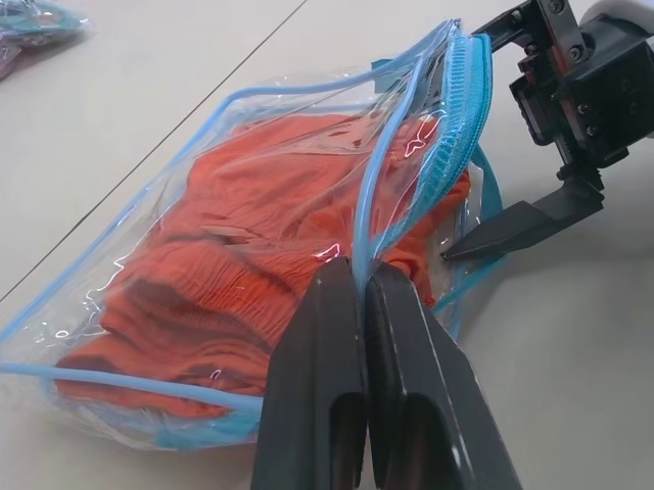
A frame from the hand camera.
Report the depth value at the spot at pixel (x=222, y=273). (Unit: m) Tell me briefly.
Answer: 0.147 metres.
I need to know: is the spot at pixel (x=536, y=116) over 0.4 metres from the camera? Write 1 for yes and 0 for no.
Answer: 0
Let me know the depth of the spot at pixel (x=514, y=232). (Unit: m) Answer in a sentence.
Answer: The camera is 0.172 metres from the spot at pixel (x=514, y=232).
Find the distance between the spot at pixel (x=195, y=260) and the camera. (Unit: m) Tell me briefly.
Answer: About 0.152 metres.
